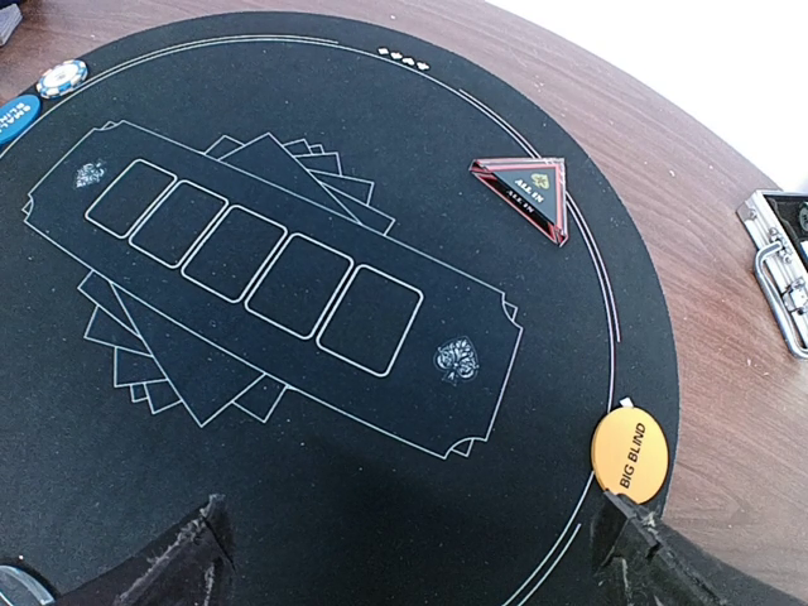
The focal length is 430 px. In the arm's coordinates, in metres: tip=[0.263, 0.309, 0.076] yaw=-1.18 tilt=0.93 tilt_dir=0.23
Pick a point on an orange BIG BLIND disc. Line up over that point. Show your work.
Orange BIG BLIND disc: at (629, 453)
Going straight down, the gripper lands at: (382, 524)
Gap right in the image ≈ 0.118 m
Gap up in the image ≈ 0.023 m
Image right, in the arm's axes = (cos(yaw), sin(yaw)) = (cos(-1.18), sin(-1.18)) = (0.381, -0.925)
Image up, in the arm's axes = (-sin(yaw), cos(yaw)) = (0.925, 0.381)
Move = gap right · image right + gap up · image up = 0.118 · (0.381, -0.925) + 0.023 · (0.925, 0.381) = (0.066, -0.100) m
New position = tip + move = (0.263, 0.309) + (0.066, -0.100) = (0.329, 0.209) m
Distance to move = √(0.066² + (-0.100)²) = 0.120 m
Lined up to begin with (within 0.02 m)? 0.120 ≥ 0.02, so no
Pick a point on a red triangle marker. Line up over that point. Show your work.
Red triangle marker: at (524, 190)
Going straight down, the gripper lands at: (382, 524)
Gap right in the image ≈ 0.079 m
Gap up in the image ≈ 0.173 m
Image right, in the arm's axes = (cos(yaw), sin(yaw)) = (cos(-1.18), sin(-1.18)) = (0.381, -0.925)
Image up, in the arm's axes = (-sin(yaw), cos(yaw)) = (0.925, 0.381)
Move = gap right · image right + gap up · image up = 0.079 · (0.381, -0.925) + 0.173 · (0.925, 0.381) = (0.190, -0.007) m
New position = tip + move = (0.263, 0.309) + (0.190, -0.007) = (0.453, 0.302) m
Distance to move = √(0.190² + (-0.007)²) = 0.190 m
Lined up to begin with (within 0.02 m)? 0.190 ≥ 0.02, so no
